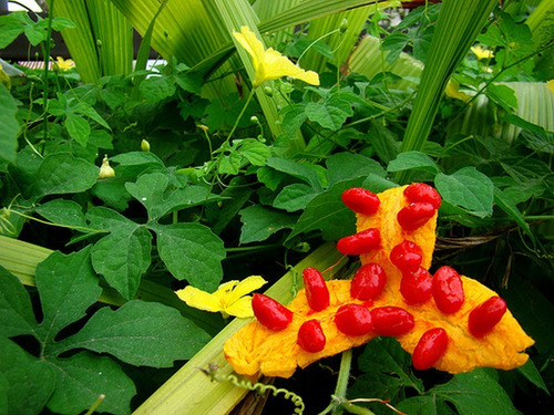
(1) So how far away from us is the yellow flower at (224, 297) in this picture? In cm, please.
Solution: 21.8cm
(2) So how far away from us is the broad green leaf at (140, 334) in this picture? In cm, please.
Solution: 20.2cm
(3) So how far away from us is the red seed at (448, 290) in this picture? In cm, please.
Solution: 19.4cm
(4) What gripper opening do I need for the red seed at (448, 290)? In cm, please.
Solution: 0.8cm
